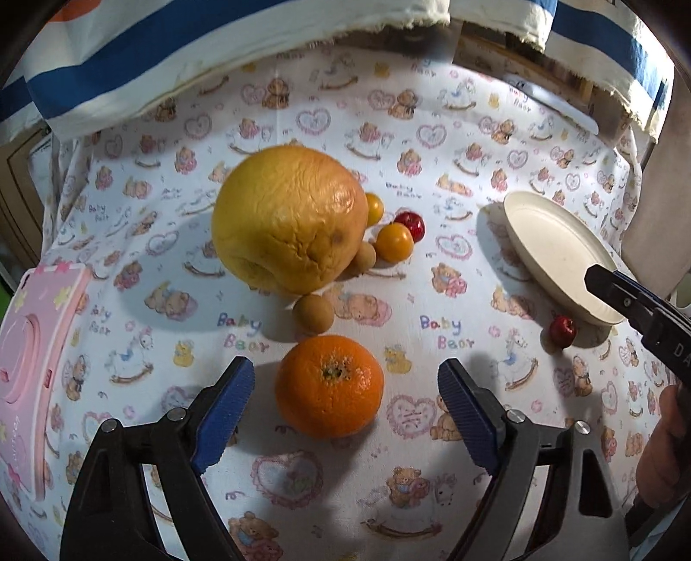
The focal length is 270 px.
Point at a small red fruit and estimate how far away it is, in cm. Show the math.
Position in the image: (411, 221)
Edge pixels: (401, 212), (423, 235)
Apparent span = √((423 - 401)² + (235 - 212)²) = 32 px
Actual span ≈ 2.6 cm
Distance = focal length × actual span / apparent span = 270 × 2.6 / 32 = 21.9 cm
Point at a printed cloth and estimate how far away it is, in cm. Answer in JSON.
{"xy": [440, 139], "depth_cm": 25.4}
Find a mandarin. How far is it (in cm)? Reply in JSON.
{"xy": [329, 382], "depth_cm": 9.9}
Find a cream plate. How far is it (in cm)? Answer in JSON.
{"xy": [555, 246], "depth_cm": 23.1}
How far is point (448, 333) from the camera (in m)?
0.16
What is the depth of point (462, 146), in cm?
25.9
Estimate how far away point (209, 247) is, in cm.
19.4
